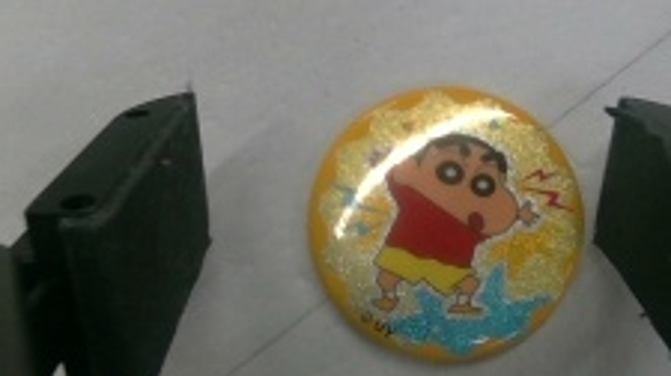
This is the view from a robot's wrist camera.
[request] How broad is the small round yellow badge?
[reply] 4.3 cm
